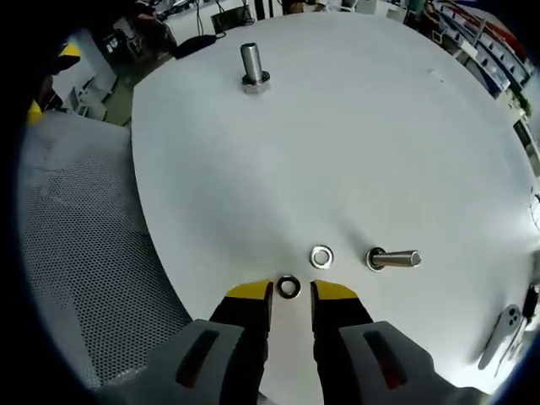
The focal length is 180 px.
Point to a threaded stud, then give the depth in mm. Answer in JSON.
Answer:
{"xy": [393, 259], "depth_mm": 95}

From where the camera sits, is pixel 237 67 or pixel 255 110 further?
pixel 237 67

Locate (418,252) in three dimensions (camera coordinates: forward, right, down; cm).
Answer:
(7.5, 7.5, 2.7)

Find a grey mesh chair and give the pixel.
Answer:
[75,253]

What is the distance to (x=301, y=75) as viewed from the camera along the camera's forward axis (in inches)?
7.91

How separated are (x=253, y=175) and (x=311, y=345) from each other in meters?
0.162

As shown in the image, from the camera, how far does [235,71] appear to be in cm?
21.6

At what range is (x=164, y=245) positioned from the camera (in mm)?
146

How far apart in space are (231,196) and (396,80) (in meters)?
0.311

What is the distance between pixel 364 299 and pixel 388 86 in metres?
0.282

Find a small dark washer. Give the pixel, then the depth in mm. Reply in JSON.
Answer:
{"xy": [288, 286], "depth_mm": 132}

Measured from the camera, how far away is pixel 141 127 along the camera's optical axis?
20.2 centimetres

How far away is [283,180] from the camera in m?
0.157

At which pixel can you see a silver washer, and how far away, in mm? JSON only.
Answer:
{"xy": [321, 256], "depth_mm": 137}

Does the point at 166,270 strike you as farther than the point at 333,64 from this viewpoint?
No

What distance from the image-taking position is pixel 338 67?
20.6 cm

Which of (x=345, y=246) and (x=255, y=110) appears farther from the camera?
(x=255, y=110)

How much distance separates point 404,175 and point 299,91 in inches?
6.16

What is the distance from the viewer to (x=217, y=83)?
0.689 ft

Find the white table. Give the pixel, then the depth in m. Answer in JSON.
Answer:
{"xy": [354, 152], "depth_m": 0.161}

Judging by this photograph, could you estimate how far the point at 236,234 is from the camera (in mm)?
146

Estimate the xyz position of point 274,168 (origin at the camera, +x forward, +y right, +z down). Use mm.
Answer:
(161, -7, -32)
